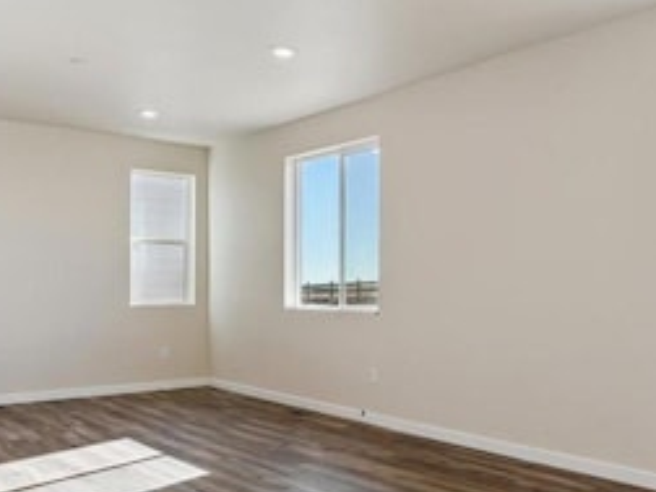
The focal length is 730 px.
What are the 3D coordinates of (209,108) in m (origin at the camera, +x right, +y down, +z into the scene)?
(-0.97, -1.16, 6.69)

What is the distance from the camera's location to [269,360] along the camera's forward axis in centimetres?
728

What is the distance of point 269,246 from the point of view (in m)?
7.36

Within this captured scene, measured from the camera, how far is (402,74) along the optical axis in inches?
213

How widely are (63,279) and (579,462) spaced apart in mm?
5435

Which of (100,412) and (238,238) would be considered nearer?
(100,412)

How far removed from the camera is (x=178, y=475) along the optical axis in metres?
4.35

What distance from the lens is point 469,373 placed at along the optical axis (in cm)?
494

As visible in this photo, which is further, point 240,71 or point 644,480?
point 240,71

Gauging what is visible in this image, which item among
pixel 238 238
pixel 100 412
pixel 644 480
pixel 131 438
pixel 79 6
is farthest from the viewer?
pixel 238 238

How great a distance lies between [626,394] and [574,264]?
842mm

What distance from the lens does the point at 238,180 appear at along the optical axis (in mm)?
7919

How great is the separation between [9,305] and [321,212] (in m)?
3.11

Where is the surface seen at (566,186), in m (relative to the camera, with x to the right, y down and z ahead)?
(1.47, -0.36, 4.35)

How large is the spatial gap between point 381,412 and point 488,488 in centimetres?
195

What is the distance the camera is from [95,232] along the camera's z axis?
7.80 m

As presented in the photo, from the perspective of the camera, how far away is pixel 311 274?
6.92 meters

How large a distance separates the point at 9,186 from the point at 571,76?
5.34 metres

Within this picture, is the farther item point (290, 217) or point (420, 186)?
point (290, 217)

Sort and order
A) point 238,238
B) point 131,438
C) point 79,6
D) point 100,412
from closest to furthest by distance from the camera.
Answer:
point 79,6 < point 131,438 < point 100,412 < point 238,238

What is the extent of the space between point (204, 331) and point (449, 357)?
3963mm

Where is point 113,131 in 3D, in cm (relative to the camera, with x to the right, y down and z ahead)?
(-209, -110, 785)

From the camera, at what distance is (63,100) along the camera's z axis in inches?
259
